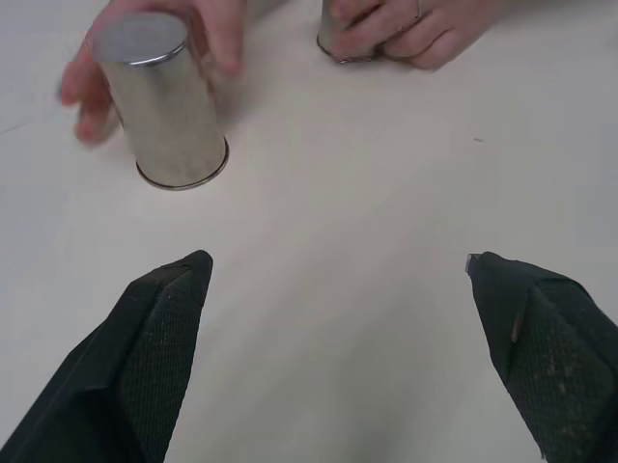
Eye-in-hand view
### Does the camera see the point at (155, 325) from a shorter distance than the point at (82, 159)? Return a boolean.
True

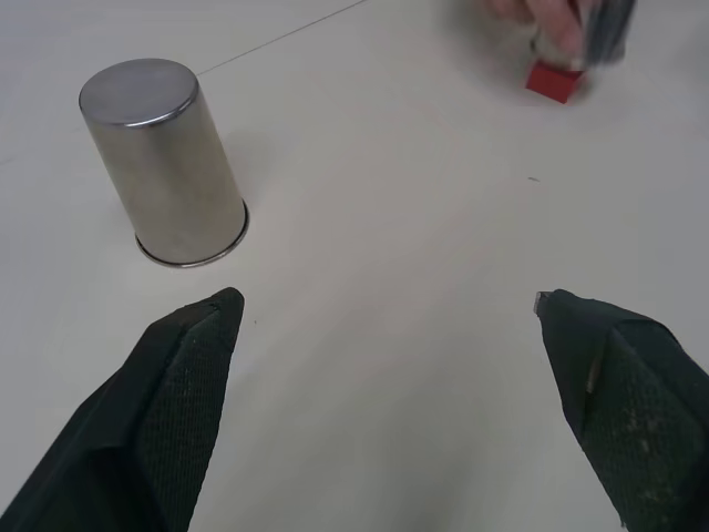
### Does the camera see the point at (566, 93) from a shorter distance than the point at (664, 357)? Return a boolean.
False

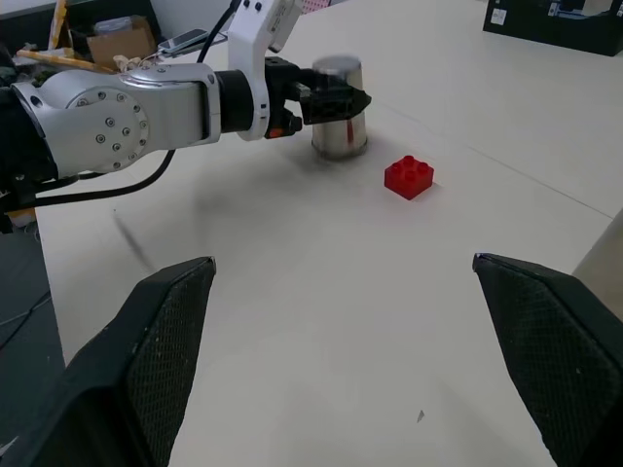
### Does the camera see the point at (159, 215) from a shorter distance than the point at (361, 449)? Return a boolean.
False

